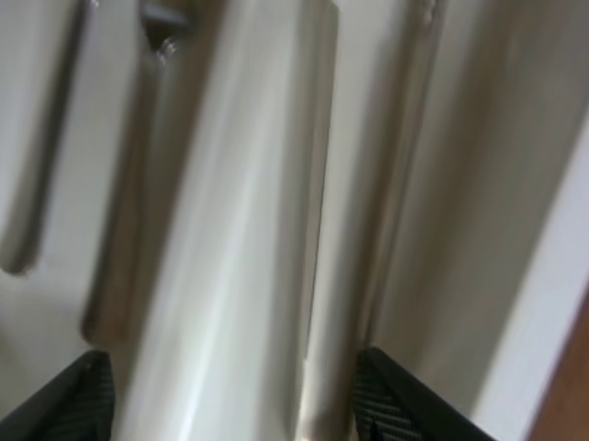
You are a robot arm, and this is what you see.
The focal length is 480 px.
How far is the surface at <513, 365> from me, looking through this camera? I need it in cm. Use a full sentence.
The surface at <513, 365> has a depth from the camera of 14.1 cm.
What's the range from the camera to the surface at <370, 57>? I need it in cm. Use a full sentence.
The estimated depth of the surface at <370, 57> from the camera is 17.6 cm.
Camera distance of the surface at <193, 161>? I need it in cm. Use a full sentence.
From where the picture was taken, the surface at <193, 161> is about 13.9 cm away.
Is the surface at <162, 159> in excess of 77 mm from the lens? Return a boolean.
True
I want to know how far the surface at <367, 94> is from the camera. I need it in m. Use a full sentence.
In this image, the depth of the surface at <367, 94> is roughly 0.178 m.
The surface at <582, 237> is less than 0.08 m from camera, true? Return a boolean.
False
